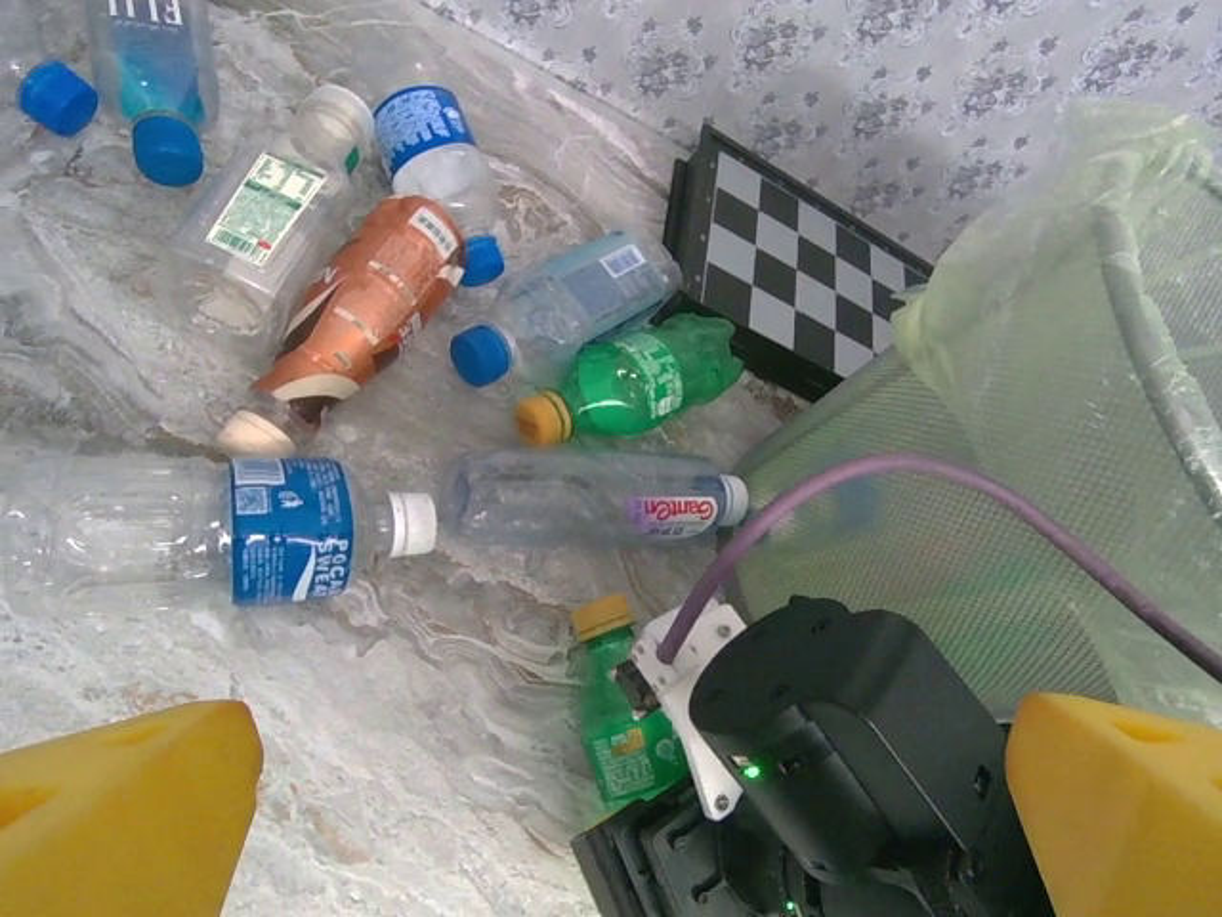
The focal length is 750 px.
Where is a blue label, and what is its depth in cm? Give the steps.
Pixel: (294, 526)
Endpoints: (293, 459), (293, 600)
Apparent size = 600 - 459 = 141 px
Physical size ~ 6.0 cm
Depth = focal length * physical size / apparent size = 750 * 6.0 / 141 = 31.9 cm
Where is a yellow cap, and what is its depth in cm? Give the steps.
Pixel: (604, 616)
Endpoints: (573, 627), (627, 607)
Apparent size = sqrt((627 - 573)**2 + (627 - 607)**2) = 58 px
Physical size ~ 3.2 cm
Depth = focal length * physical size / apparent size = 750 * 3.2 / 58 = 41.4 cm
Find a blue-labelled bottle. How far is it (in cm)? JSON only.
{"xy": [149, 46], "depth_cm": 37.1}
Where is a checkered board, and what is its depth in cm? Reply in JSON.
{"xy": [774, 258], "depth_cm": 57.2}
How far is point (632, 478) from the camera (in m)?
0.413
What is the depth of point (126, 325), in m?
0.364
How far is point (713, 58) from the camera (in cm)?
59.2
